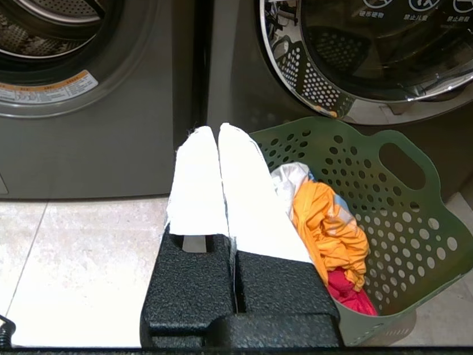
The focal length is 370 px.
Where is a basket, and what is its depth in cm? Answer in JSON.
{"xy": [401, 212], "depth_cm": 66.5}
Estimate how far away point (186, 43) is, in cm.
69.0
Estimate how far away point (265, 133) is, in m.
0.707
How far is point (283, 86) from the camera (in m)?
0.692
